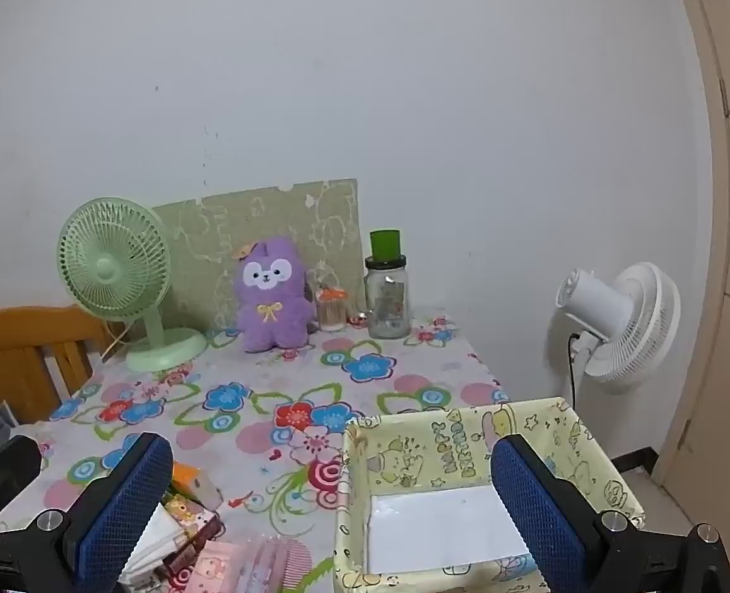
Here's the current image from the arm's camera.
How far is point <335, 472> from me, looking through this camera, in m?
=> ~0.381 m
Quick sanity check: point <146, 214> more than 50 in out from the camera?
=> no
